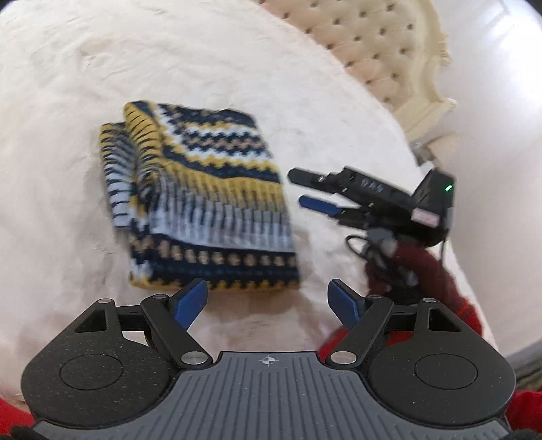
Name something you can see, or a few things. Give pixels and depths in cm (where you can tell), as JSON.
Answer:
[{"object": "folded knit garment", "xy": [203, 203]}, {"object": "tufted headboard", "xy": [373, 51], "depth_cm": 100.4}, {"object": "cream bed cover", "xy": [68, 102]}]

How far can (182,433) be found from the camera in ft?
0.11

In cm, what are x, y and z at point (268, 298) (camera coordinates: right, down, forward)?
(-0.1, 8.2, 28.1)

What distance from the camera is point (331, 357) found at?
0.06 m

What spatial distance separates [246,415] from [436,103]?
1.64 metres

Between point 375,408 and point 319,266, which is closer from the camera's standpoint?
point 375,408

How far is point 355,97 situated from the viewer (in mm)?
941

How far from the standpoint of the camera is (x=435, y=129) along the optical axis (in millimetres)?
1270

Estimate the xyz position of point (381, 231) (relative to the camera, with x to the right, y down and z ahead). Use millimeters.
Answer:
(122, 5, 254)

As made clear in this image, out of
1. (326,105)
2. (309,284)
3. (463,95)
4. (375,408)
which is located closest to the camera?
(375,408)

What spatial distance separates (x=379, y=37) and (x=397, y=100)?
38.4 centimetres

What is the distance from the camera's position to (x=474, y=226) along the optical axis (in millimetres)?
1214

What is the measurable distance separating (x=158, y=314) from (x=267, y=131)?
1.365 ft

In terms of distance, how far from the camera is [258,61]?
0.58 m

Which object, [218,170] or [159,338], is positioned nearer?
[159,338]

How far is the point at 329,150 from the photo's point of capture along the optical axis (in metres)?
0.54

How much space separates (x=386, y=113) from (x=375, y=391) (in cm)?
134.3

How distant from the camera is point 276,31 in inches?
32.27
